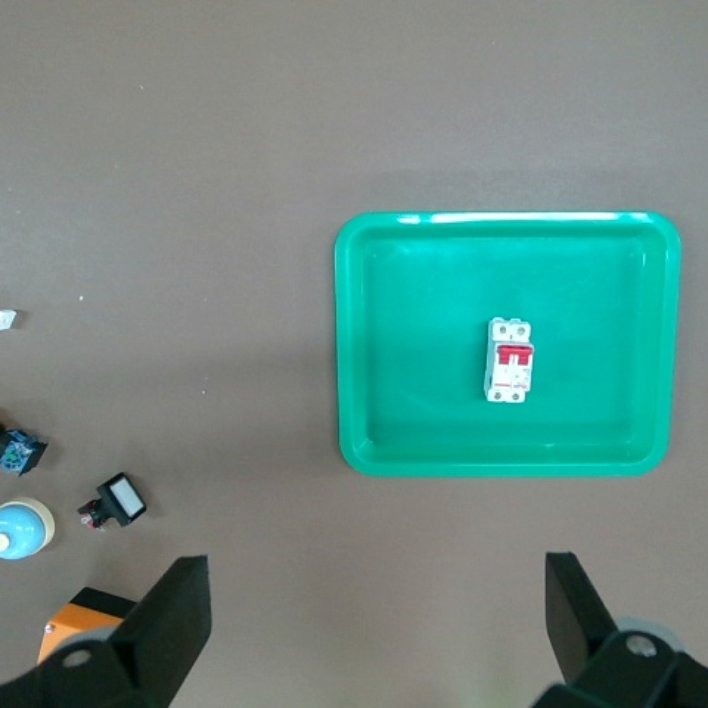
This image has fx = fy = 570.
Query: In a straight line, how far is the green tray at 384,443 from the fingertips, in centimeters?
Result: I'd put it at 44.3 cm.
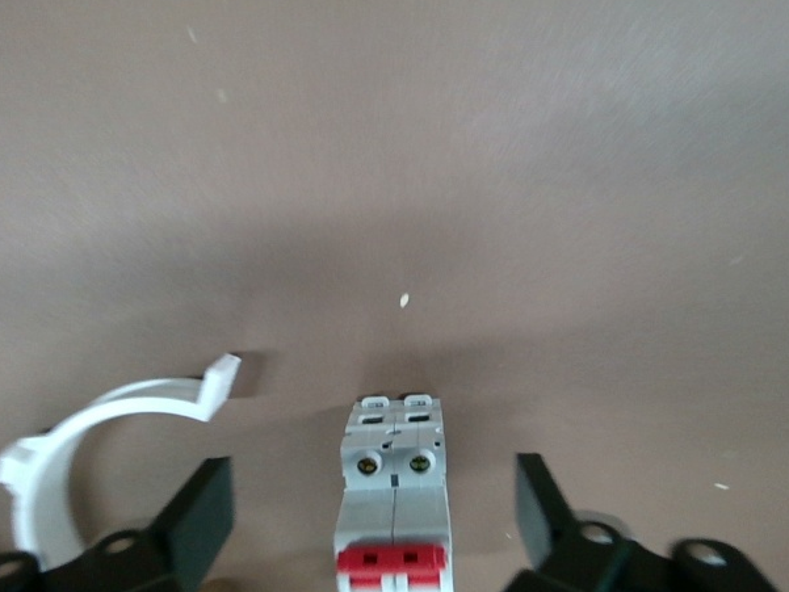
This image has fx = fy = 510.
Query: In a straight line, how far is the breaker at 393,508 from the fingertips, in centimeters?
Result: I'd put it at 1.4 cm.
